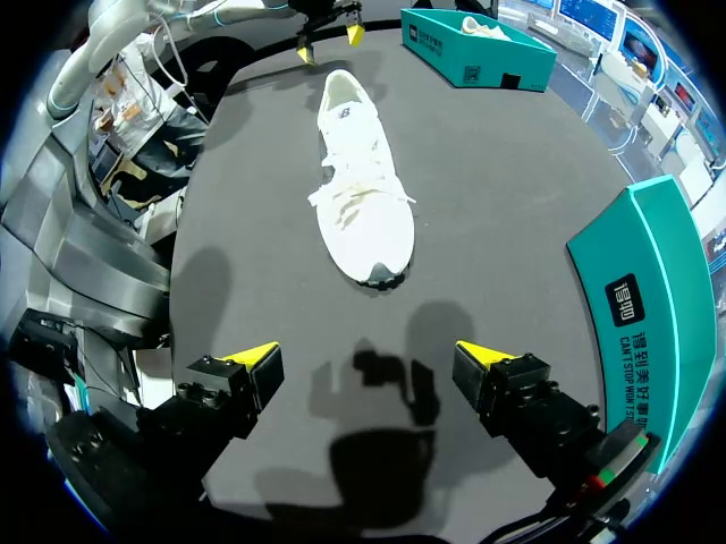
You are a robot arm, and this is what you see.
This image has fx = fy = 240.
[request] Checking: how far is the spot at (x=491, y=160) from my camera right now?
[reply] 31.9cm
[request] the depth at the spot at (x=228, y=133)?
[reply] 44.2cm
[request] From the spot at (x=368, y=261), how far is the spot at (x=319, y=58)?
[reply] 74.1cm
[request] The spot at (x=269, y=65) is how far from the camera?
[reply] 60.9cm
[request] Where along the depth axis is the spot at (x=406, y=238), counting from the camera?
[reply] 23.1cm
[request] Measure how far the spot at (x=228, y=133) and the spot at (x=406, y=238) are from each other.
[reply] 50.8cm
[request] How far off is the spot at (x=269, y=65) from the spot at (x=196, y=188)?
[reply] 61.5cm
